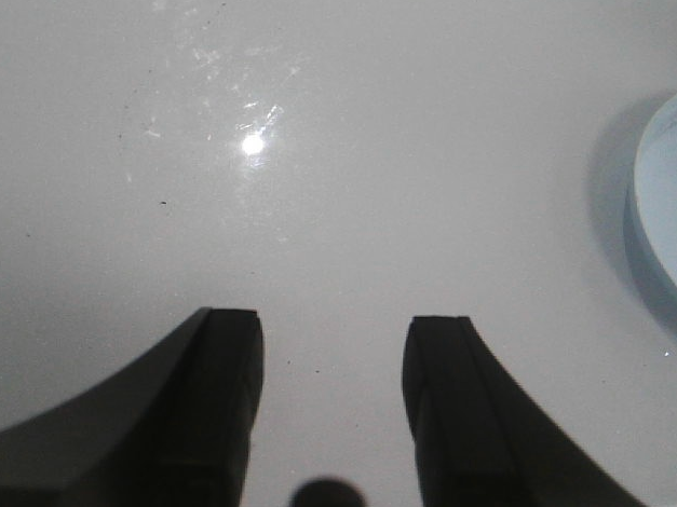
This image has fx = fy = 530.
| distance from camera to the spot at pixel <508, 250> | 0.306 meters |
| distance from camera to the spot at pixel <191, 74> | 0.333 meters |
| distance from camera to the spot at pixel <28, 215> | 0.297 meters |
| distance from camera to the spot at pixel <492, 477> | 0.073 meters |
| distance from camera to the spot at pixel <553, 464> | 0.073 meters |
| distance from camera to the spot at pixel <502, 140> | 0.330 meters |
